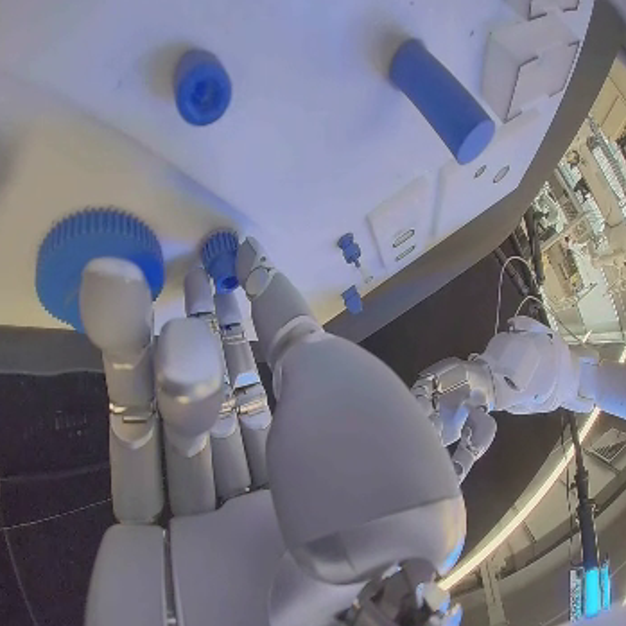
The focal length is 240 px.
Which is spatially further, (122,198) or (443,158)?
(443,158)

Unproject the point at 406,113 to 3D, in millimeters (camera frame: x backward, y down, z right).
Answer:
(-96, -75, 44)

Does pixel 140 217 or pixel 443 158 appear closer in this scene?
pixel 140 217

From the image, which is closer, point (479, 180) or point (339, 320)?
point (479, 180)

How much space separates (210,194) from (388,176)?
0.106m

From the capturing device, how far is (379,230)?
187 mm

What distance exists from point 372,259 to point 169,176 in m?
0.204

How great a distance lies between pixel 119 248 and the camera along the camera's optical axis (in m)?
0.076

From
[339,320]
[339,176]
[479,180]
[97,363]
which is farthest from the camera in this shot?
[339,320]

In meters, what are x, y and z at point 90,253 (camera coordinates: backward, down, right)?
(-0.068, -0.021, -0.085)

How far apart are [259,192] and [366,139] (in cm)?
5.3

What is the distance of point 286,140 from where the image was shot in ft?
0.278

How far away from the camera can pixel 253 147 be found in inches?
3.13

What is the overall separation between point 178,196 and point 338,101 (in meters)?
0.069

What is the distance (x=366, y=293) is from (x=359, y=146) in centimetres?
24.5

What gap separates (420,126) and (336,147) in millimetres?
53

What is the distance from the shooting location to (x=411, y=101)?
0.071 m

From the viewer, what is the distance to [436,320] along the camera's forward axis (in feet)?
2.341

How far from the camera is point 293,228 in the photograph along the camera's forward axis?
14.2 cm

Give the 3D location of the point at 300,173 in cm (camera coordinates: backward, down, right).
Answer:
(-10.4, -5.1, -0.5)

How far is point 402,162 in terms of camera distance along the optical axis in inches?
5.32

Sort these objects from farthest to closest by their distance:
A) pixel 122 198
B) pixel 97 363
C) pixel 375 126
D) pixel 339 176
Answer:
1. pixel 97 363
2. pixel 339 176
3. pixel 375 126
4. pixel 122 198

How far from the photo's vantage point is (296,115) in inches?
3.03
